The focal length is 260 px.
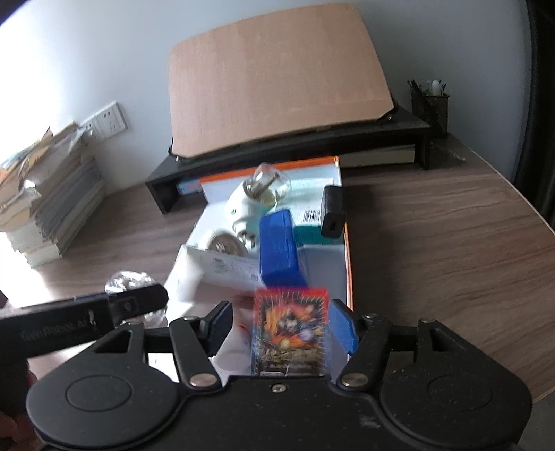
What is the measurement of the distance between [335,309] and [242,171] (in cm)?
31.2

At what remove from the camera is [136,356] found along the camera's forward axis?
0.06 m

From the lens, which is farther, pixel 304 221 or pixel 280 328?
pixel 304 221

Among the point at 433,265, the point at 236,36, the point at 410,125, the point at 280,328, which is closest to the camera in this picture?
the point at 280,328

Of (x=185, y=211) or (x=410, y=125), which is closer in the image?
(x=410, y=125)

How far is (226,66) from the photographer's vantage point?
1.247 ft

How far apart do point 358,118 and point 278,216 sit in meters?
0.22

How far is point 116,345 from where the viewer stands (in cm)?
7.2

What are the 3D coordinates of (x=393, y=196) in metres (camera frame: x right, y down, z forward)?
(0.159, -0.066, 0.333)

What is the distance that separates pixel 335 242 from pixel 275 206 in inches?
3.30

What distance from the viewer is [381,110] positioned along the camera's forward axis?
1.110 ft

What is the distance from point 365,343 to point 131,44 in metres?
0.70

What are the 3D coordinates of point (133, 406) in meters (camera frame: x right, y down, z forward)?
(-0.032, 0.036, 0.042)

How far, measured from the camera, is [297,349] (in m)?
0.12

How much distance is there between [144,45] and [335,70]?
0.44 m

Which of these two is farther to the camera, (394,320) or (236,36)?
(236,36)

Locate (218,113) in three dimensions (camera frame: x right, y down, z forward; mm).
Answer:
(-104, -223, 396)

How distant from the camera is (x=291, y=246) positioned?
21.7cm

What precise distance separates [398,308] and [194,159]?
0.38 meters

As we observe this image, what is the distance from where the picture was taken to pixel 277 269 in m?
0.20

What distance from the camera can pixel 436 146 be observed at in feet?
1.36

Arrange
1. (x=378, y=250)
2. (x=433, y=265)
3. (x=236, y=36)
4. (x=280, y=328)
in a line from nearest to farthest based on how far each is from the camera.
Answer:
(x=280, y=328)
(x=433, y=265)
(x=378, y=250)
(x=236, y=36)

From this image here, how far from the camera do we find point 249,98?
384mm
